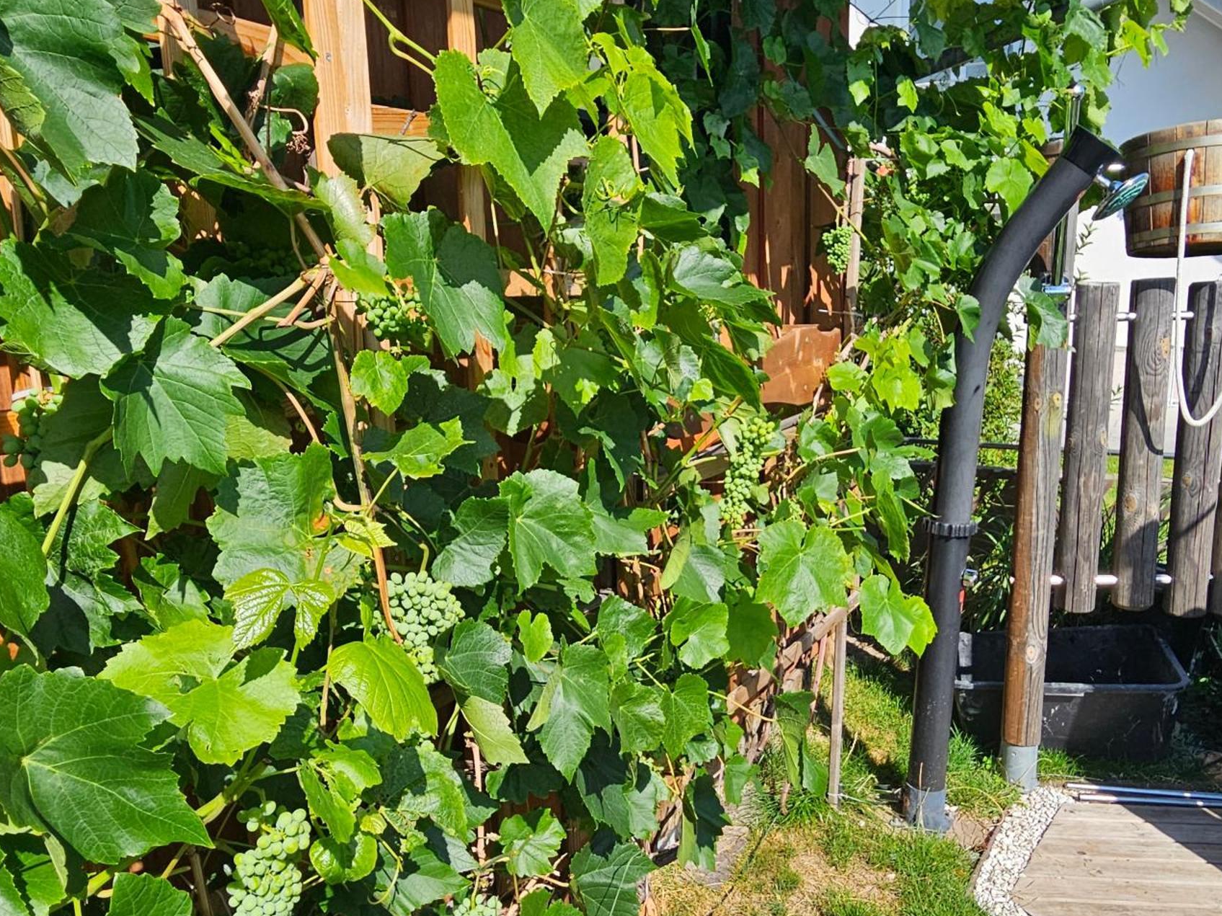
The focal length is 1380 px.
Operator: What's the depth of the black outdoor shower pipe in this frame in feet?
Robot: 12.8
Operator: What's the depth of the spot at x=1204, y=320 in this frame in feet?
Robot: 13.9
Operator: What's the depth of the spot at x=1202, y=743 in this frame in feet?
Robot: 15.1
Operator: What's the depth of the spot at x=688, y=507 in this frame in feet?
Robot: 9.4
